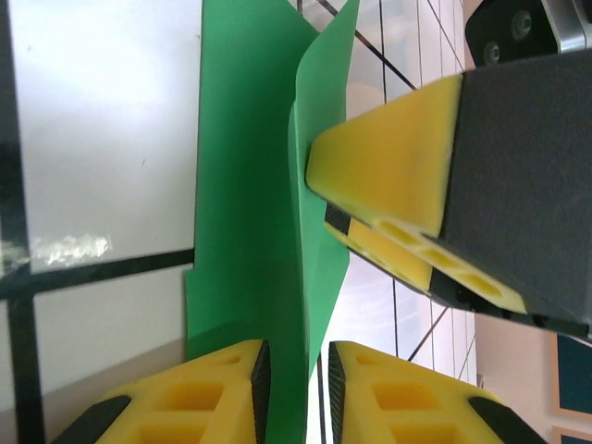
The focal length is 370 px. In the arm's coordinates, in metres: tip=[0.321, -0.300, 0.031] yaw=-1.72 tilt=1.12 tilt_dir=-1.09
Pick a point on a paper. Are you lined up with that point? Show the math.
Paper: at (245, 185)
Where the gripper would land if lowered straight down: (236, 347)
Gap right in the image ≈ 0.002 m
Gap up in the image ≈ 0.047 m
Image right, in the arm's axes = (cos(yaw), sin(yaw)) = (cos(-1.72), sin(-1.72)) = (-0.149, -0.989)
Image up, in the arm's axes = (-sin(yaw), cos(yaw)) = (0.989, -0.149)
Move = gap right × image right + gap up × image up = 0.002 × (-0.149, -0.989) + 0.047 × (0.989, -0.149) = (0.046, -0.009) m
Target = tip + move = (0.321, -0.300) + (0.046, -0.009) = (0.367, -0.309) m
Length of the move = √(0.046² + (-0.009)²) = 0.047 m
Lined up (within 0.02 m)? 0.047 ≥ 0.02, so no
